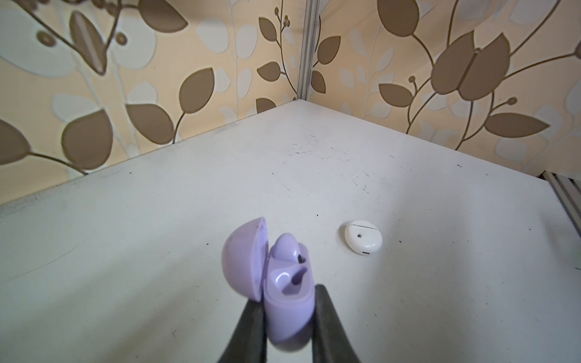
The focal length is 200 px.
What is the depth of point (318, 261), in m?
0.258
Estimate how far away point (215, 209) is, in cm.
30.9
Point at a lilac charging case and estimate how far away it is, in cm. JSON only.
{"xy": [259, 275], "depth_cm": 8.4}
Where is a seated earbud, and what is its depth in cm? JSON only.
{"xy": [285, 251], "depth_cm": 9.9}
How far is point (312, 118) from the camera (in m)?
0.630
